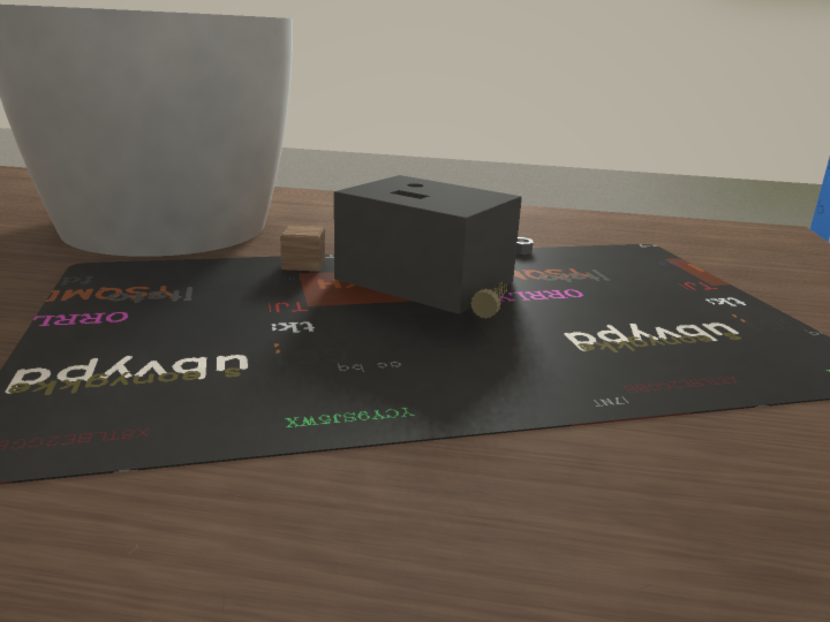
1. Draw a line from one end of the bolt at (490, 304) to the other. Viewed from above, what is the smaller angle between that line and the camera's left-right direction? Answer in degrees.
65
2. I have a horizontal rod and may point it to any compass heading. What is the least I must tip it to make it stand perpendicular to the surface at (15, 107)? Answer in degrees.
8
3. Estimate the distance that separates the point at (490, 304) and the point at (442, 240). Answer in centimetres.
5.4
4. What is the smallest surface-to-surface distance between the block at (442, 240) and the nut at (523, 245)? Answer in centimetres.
6.8
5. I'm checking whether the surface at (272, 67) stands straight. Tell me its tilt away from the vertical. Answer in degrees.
5
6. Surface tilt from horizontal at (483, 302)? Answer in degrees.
90
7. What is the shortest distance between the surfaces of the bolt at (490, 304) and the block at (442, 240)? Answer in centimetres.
0.6
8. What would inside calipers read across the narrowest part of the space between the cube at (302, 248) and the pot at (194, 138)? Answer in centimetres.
5.2
